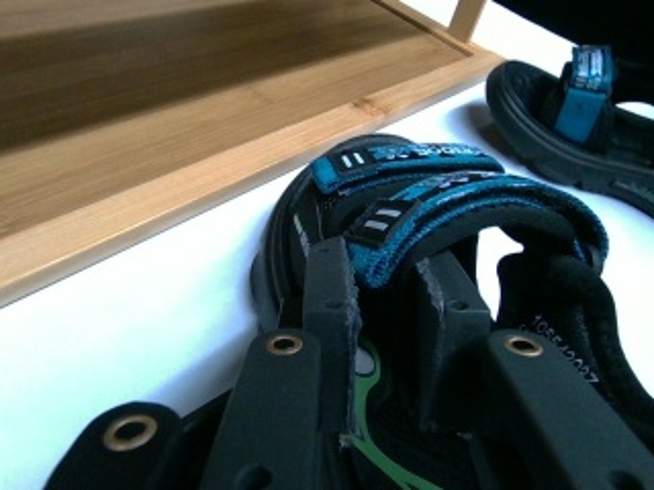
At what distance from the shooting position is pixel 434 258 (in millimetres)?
93

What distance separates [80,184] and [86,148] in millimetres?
24

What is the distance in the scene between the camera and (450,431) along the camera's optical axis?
0.08 meters

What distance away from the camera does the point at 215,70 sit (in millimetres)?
262

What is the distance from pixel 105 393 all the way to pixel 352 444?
9.0 centimetres

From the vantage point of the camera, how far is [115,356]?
147 mm

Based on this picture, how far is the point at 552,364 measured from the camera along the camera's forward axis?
0.06m

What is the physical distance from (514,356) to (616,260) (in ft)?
0.67

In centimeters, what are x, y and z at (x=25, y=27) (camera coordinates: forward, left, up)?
(25.2, 17.0, 12.3)

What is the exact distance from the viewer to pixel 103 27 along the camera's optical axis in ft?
0.88

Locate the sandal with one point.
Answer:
(436, 205)

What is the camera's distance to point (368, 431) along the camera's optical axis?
8.8 centimetres

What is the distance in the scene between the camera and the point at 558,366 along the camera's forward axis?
64 mm

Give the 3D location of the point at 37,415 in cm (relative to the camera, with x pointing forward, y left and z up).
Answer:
(13.1, 8.5, -5.0)

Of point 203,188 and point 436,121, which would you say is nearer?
point 203,188

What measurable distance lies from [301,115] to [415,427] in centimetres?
19.7

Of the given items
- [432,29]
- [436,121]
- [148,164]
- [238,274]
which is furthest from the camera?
[432,29]

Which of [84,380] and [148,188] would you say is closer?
[84,380]
